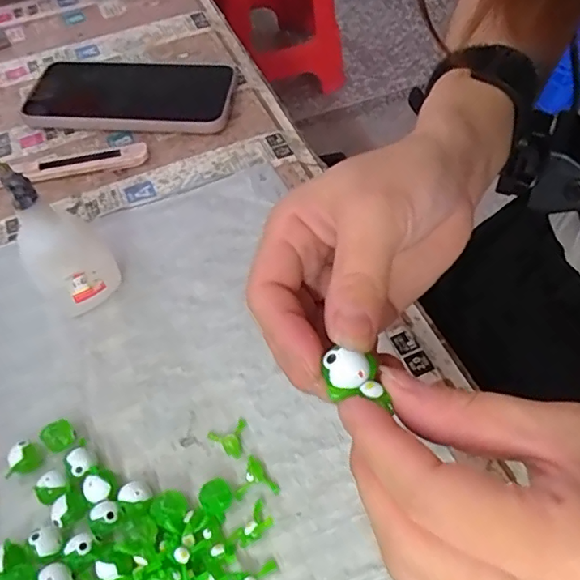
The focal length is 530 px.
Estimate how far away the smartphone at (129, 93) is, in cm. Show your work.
Edge pixels: (26, 96), (231, 103)
Physical size across the line of sight ≈ 16.4 cm
Apparent size = √((231 − 26)² + (103 − 96)²) = 205 px
Depth = focal length × physical size ÷ apparent size = 530 × 16.4 ÷ 205 = 42.4 cm
